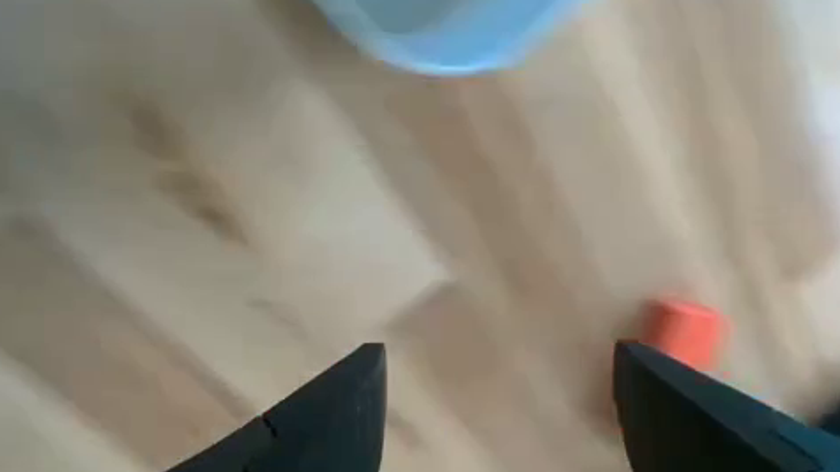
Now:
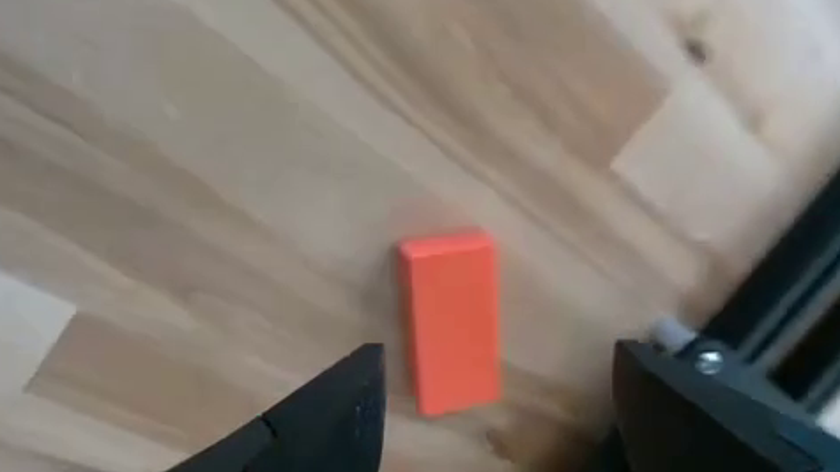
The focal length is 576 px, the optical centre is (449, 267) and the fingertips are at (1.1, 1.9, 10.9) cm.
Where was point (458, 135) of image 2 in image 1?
[721, 235]
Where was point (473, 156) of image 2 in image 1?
[722, 252]
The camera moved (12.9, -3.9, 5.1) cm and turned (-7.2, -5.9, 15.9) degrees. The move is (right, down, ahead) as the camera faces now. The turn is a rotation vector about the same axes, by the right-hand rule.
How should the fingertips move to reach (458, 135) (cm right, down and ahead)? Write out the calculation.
Match in image 1: (721, 235)
Lens distortion: small
Without the rotation = (721, 235) rotated by (7.2, 5.9, -15.9) degrees = (773, 70)
Shift in x = 773 - 458 = 315 px
Pixels from centre = 773 - 449 = 324 px
Depth = (focal length * move right - pixels from centre * move ahead) / shift = (576 * 12.9 - 324 * 5.1) / 315 = (7430.4 - 1652.4) / 315 = 5778 / 315 = 18.3 cm
Right of the camera = (x - centre x) * depth / focal length = (458 - 449) * 18.3 / 576 = 0.3 cm
Down from the camera = (y - centre y) * depth / focal length = (135 - 267) * 18.3 / 576 = -4.2 cm
Offset = (right, down, depth) - fingertips = (0.3, -4.2, 18.3) - (1.1, 1.9, 10.9) = (-0.8, -6.1, 7.4) cm
Would the fingertips close on that exact spot? no
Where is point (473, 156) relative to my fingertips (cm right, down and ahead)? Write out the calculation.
Match in image 1: (722, 252)
Lens distortion: small
Without the rotation = (722, 252) rotated by (7.2, 5.9, -15.9) degrees = (778, 88)
Shift in x = 778 - 473 = 305 px
Pixels from centre = 778 - 449 = 329 px
Depth = (focal length * move right - pixels from centre * move ahead) / shift = (576 * 12.9 - 329 * 5.1) / 305 = (7430.4 - 1677.9) / 305 = 5752.5 / 305 = 18.9 cm
Right of the camera = (x - centre x) * depth / focal length = (473 - 449) * 18.9 / 576 = 0.8 cm
Down from the camera = (y - centre y) * depth / focal length = (156 - 267) * 18.9 / 576 = -3.6 cm
Offset = (right, down, depth) - fingertips = (0.8, -3.6, 18.9) - (1.1, 1.9, 10.9) = (-0.3, -5.5, 8.0) cm
Would the fingertips close on that exact spot? no
